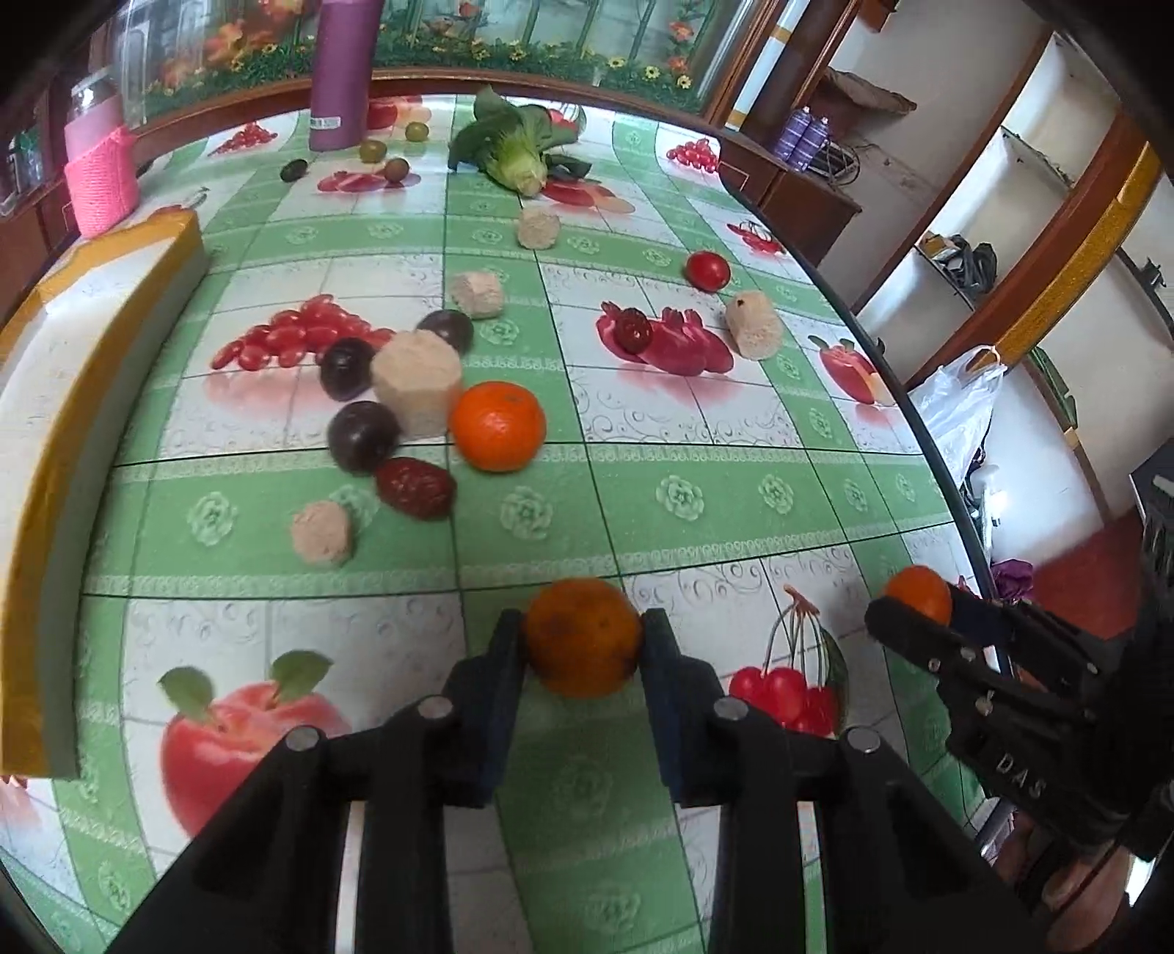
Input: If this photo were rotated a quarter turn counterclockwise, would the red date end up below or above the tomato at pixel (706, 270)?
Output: below
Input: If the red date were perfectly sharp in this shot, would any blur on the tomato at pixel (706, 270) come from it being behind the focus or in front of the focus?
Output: behind the focus
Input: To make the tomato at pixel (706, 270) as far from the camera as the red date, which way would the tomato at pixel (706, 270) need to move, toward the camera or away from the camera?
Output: toward the camera
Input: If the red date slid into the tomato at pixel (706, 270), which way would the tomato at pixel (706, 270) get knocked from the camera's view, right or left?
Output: right
